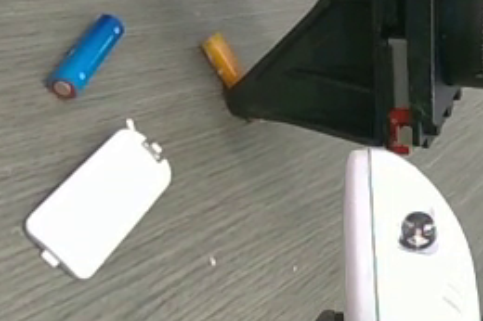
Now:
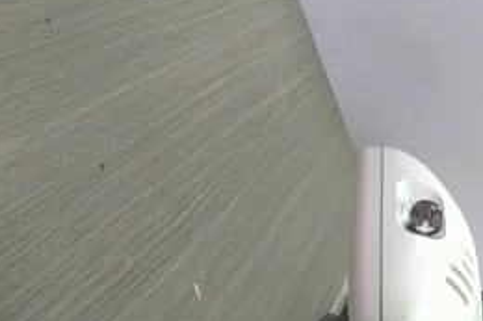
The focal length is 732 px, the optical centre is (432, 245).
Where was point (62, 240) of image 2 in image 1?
[292, 150]
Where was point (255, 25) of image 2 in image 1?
hidden
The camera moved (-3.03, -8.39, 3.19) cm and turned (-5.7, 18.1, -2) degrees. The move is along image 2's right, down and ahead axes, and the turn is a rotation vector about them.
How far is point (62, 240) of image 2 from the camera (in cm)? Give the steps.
Match in image 1: (292, 150)
Lens distortion: small
With the camera's turn undone = (292, 150) rotated by (5.7, -18.1, 2) degrees = (27, 48)
Shift in y = 48 - 240 = -192 px
Pixels from centre = 48 - 245 = -197 px
Depth = (focal length * move down - pixels from centre * move ahead) / shift = (732 * (-8.39) - (-197) * 3.19) / (-192) = (-6141.48 - (-628.43)) / (-192) = -5513.05 / (-192) = 28.7 cm
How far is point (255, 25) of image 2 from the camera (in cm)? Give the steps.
Match in image 1: hidden, so can't triangulate
Depth ≈ 53.8 cm
